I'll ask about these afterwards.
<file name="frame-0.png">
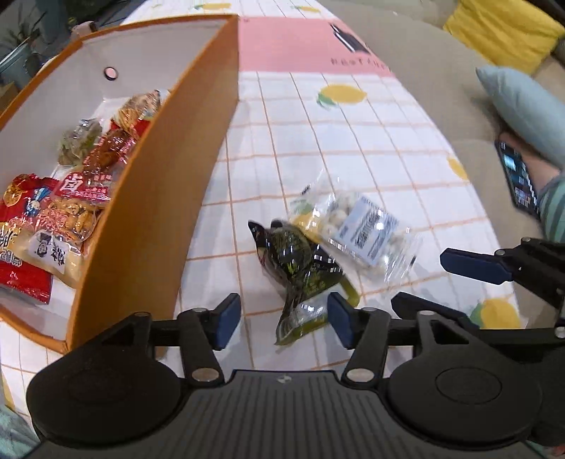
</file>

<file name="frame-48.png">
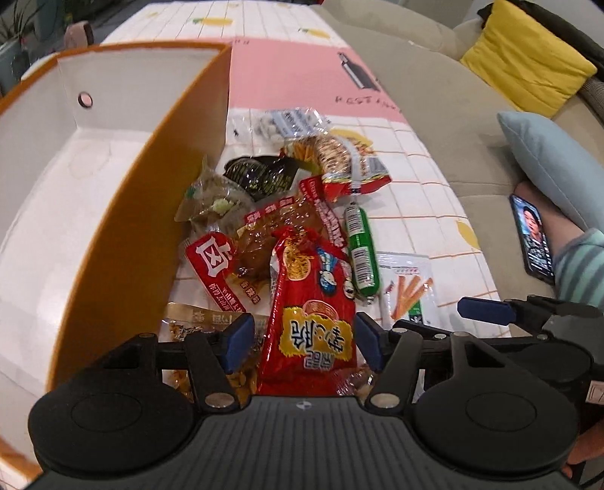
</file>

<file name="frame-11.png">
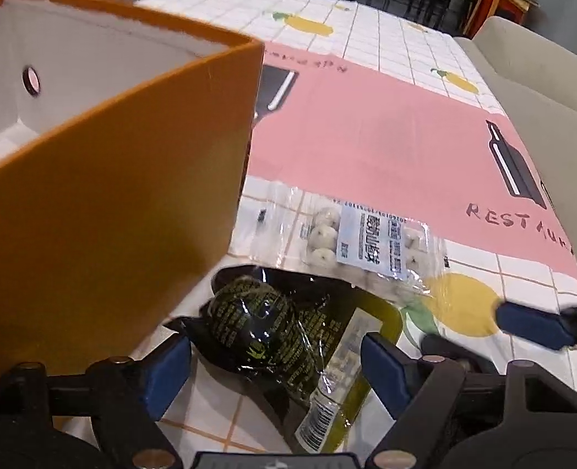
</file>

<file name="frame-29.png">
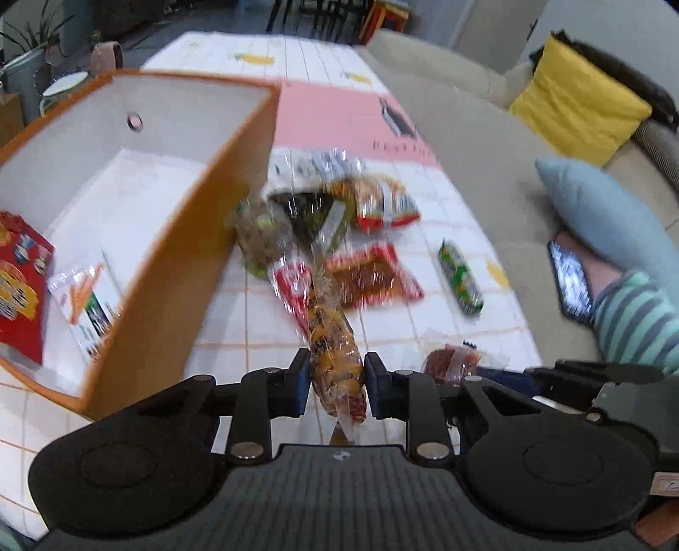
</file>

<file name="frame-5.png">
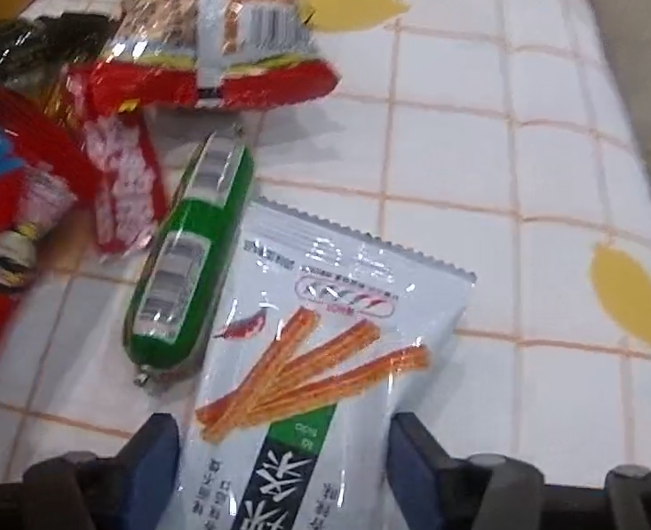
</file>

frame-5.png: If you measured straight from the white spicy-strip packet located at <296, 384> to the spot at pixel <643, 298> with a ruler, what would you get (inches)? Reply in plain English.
The white spicy-strip packet located at <296, 384> and the spot at pixel <643, 298> sit about 5.8 in from each other.

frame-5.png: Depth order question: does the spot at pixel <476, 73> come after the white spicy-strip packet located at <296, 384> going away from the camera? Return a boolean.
true

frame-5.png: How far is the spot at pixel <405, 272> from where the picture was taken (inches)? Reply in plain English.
The camera is separated from the spot at pixel <405, 272> by 6.0 in.

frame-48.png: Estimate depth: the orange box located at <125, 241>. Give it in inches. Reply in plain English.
The orange box located at <125, 241> lies at roughly 4.1 in from the camera.

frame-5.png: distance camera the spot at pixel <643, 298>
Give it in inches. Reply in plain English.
The camera sees the spot at pixel <643, 298> at a depth of 8.8 in.

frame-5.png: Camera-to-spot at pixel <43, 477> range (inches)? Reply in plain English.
The estimated depth of the spot at pixel <43, 477> from the camera is 3.3 in.

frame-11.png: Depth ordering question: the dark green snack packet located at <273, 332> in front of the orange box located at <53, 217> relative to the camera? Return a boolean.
false

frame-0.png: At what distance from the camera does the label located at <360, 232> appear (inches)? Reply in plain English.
The camera is separated from the label located at <360, 232> by 8.1 in.

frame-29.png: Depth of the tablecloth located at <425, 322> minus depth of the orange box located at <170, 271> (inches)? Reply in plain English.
The tablecloth located at <425, 322> is more remote from the camera than the orange box located at <170, 271> by 5.6 in.

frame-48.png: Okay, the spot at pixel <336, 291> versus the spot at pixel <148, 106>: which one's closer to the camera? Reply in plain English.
Looking at the spot at pixel <336, 291> and the spot at pixel <148, 106>, the camera sits closer to the spot at pixel <336, 291>.

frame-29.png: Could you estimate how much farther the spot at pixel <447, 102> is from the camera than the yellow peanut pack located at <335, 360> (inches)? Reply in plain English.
The depth offset of the spot at pixel <447, 102> relative to the yellow peanut pack located at <335, 360> is 22.3 in.

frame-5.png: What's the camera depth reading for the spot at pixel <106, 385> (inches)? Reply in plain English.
The spot at pixel <106, 385> sits 7.6 in from the camera.

